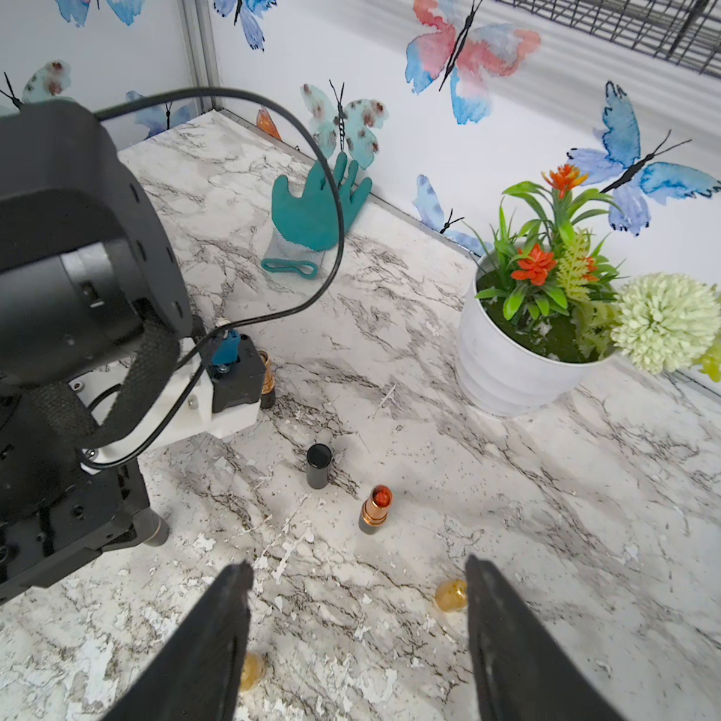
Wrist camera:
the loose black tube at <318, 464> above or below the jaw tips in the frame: above
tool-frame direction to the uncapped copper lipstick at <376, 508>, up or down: down
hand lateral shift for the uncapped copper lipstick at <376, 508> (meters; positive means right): 0.019
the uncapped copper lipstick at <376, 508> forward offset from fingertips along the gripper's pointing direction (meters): 0.145
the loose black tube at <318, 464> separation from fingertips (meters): 0.216
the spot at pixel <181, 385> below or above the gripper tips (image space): above
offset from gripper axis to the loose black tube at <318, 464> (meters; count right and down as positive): [-0.024, 0.118]
